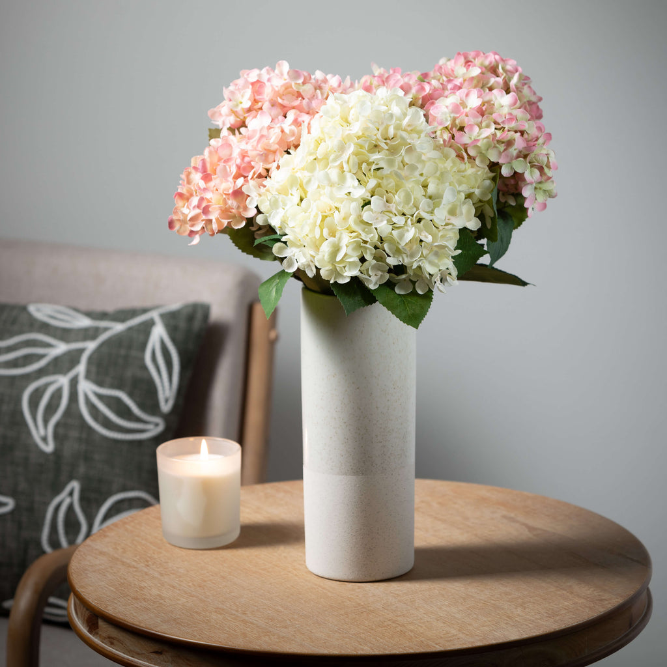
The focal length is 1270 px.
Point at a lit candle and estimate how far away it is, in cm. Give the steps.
Pixel: (199, 492)
Edges: (198, 439), (202, 548)
Span in the image = sqrt((202 - 198)^2 + (548 - 439)^2) = 109 px
Physical span: about 10.8 cm
Depth = focal length * physical span / span in the image = 1270 * 10.8 / 109 = 125.8 cm
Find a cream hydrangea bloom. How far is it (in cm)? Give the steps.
Pixel: (372, 196)
Edges: (248, 188), (484, 204)
Span in the image = sqrt((484 - 248)^2 + (204 - 188)^2) = 237 px
Physical span: about 19.8 cm
Depth = focal length * physical span / span in the image = 1270 * 19.8 / 237 = 106.1 cm
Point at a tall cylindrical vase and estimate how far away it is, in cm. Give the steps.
Pixel: (357, 439)
Edges: (337, 299), (363, 579)
Span in the image = sqrt((363 - 337)^2 + (579 - 299)^2) = 281 px
Physical span: about 25.7 cm
Depth = focal length * physical span / span in the image = 1270 * 25.7 / 281 = 116.2 cm
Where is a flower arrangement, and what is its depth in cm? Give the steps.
Pixel: (374, 176)
Edges: (174, 195), (553, 163)
Span in the image = sqrt((553 - 174)^2 + (195 - 163)^2) = 380 px
Physical span: about 32.7 cm
Depth = focal length * physical span / span in the image = 1270 * 32.7 / 380 = 109.3 cm
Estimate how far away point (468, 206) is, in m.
1.073
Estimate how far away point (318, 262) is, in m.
1.057
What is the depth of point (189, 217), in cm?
113.2
